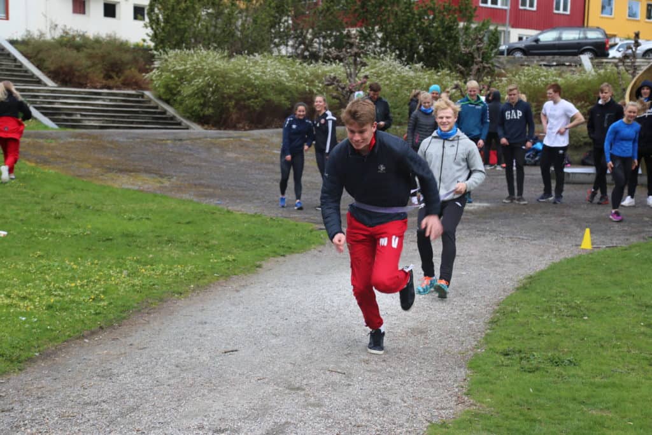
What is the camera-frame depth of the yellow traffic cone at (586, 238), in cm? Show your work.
Edges: (587, 227), (587, 249)
Actual size across the view ~ 29.2 cm
Size in the image = 249 - 227 = 22 px
Focal length ~ 820 px
Depth = focal length * actual size / size in the image = 820 * 29.2 / 22 = 1088.4 cm
